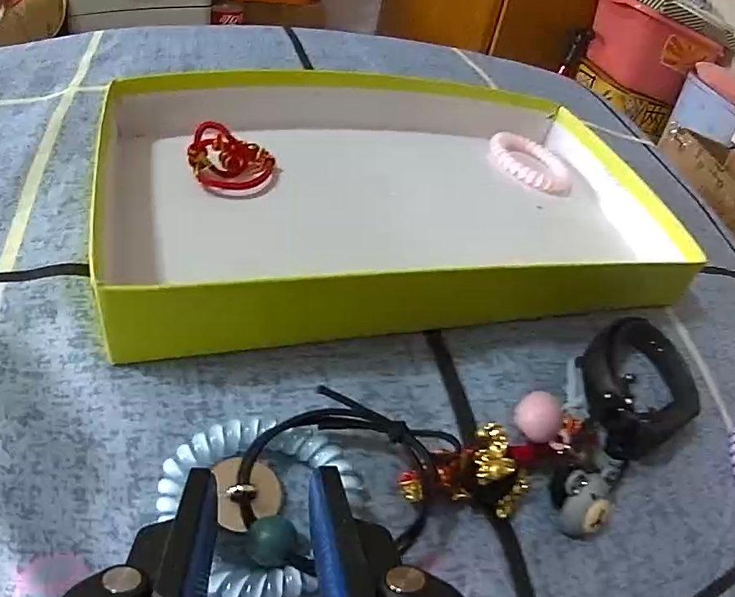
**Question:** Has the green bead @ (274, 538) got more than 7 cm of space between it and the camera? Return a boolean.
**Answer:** true

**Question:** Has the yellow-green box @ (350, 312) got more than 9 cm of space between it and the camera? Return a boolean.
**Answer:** true

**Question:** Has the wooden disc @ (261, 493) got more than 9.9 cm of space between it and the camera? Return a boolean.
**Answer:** true

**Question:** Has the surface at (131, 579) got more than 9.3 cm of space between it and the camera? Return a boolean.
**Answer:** false

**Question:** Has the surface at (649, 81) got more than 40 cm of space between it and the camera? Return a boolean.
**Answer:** true

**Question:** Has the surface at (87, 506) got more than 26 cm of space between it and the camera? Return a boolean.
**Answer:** false

